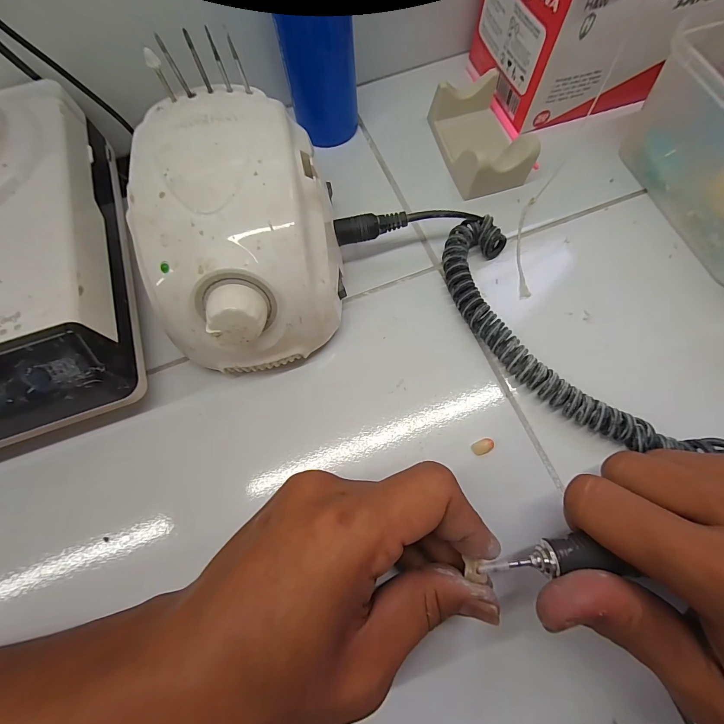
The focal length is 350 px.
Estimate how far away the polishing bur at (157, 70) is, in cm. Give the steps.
Endpoints: (143, 50), (176, 99)
Real span ~ 3.0 cm
Span in the image = sqrt((176 - 143)**2 + (99 - 50)**2) = 59 px
Depth = focal length * real span / span in the image = 350 * 3.0 / 59 = 17.8 cm
